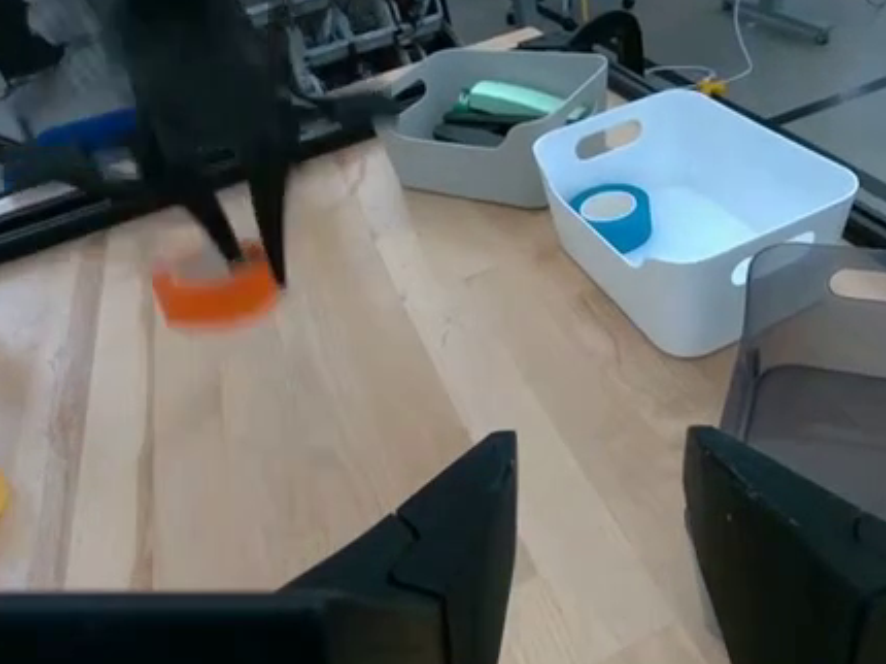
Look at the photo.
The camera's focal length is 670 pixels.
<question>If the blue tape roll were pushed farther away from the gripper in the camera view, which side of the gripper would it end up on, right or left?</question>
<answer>right</answer>
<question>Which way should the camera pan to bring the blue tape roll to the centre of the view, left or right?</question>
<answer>right</answer>
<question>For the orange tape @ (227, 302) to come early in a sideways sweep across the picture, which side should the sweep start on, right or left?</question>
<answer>left</answer>
